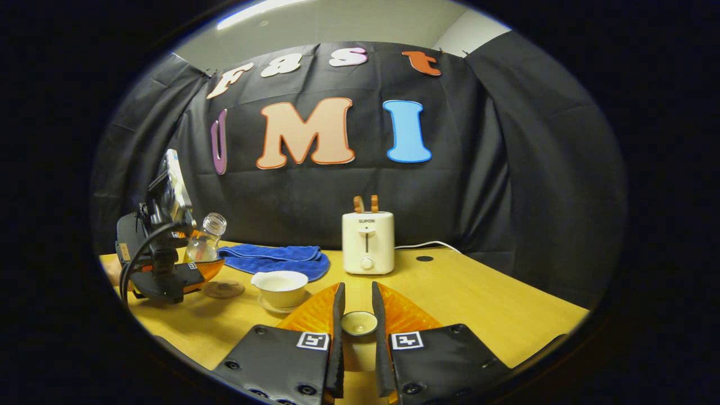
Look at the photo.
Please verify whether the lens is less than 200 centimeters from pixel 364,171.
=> Yes.
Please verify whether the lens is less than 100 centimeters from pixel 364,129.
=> Yes.
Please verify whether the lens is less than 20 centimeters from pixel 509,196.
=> No.
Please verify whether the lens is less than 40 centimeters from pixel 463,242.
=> No.
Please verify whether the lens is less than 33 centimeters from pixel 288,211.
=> No.
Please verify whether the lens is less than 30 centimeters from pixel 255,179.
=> No.
